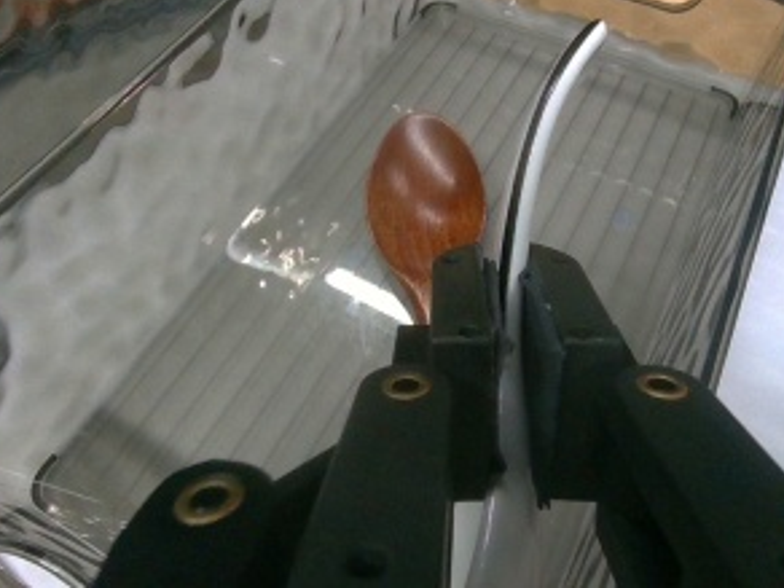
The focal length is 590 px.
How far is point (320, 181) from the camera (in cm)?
22.5
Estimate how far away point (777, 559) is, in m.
0.05
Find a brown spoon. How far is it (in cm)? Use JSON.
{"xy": [425, 178], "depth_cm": 20.1}
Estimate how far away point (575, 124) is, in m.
0.24
